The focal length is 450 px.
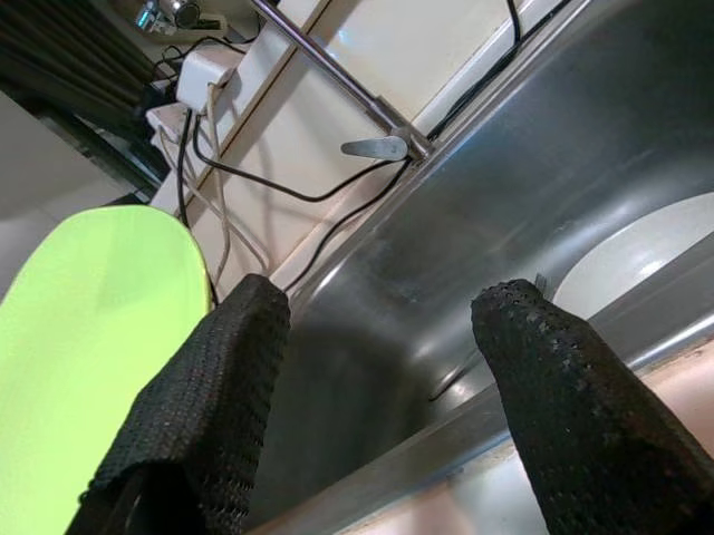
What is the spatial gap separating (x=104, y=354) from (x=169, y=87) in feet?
1.690

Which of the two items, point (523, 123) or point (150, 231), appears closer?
point (150, 231)

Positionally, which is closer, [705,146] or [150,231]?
[150,231]

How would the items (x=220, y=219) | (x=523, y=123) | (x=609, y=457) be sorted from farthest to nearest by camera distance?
1. (x=220, y=219)
2. (x=523, y=123)
3. (x=609, y=457)

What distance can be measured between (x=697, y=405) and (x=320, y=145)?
556 millimetres

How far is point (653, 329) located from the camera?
11.7 centimetres

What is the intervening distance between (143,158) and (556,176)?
0.604 metres

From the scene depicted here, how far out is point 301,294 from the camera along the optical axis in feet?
1.883

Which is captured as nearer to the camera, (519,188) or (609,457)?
(609,457)

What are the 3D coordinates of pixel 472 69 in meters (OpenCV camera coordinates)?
(0.136, -0.228, 0.526)

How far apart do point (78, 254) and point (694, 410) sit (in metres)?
0.301

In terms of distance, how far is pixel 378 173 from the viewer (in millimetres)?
592

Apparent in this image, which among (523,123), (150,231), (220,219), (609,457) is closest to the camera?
(609,457)

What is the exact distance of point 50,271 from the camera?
10.94 inches

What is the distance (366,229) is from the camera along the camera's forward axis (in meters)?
0.537

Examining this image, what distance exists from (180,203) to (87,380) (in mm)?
430

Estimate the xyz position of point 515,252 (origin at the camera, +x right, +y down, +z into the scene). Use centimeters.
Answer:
(17.5, -1.1, 49.3)

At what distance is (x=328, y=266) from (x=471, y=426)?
0.425 meters

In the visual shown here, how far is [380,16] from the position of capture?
0.521 m

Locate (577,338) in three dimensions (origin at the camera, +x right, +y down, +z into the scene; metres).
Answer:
(0.036, 0.013, 0.073)

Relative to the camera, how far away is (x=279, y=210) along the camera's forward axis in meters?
0.665

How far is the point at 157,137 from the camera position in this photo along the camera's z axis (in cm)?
63.2

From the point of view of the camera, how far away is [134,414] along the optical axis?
0.063 m
